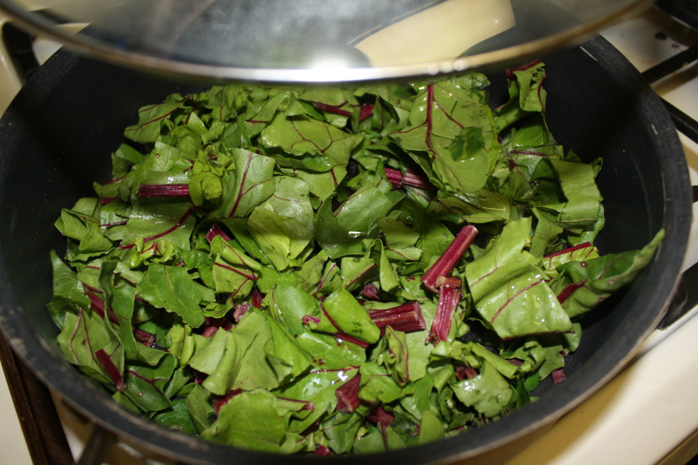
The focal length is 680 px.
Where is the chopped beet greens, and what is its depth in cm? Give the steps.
Pixel: (333, 263)
Endpoints: (57, 292), (660, 234)
Apparent size = √((660 - 57)² + (292 - 234)²) = 606 px
Actual size ≈ 26.3 cm
Distance = focal length · actual size / apparent size = 680 · 26.3 / 606 = 29.5 cm
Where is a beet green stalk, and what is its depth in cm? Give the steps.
Pixel: (449, 257)
Endpoints: (427, 288), (474, 226)
Apparent size = √((474 - 427)² + (288 - 226)²) = 78 px
Actual size ≈ 3.3 cm
Distance = focal length · actual size / apparent size = 680 · 3.3 / 78 = 28.8 cm
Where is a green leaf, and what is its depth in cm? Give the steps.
Pixel: (514, 288)
Endpoints: (492, 243), (535, 332)
Apparent size = √((535 - 492)² + (332 - 243)²) = 99 px
Actual size ≈ 4.0 cm
Distance = focal length · actual size / apparent size = 680 · 4.0 / 99 = 27.5 cm
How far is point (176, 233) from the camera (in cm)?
30.8
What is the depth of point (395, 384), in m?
0.272
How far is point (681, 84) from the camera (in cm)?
34.9
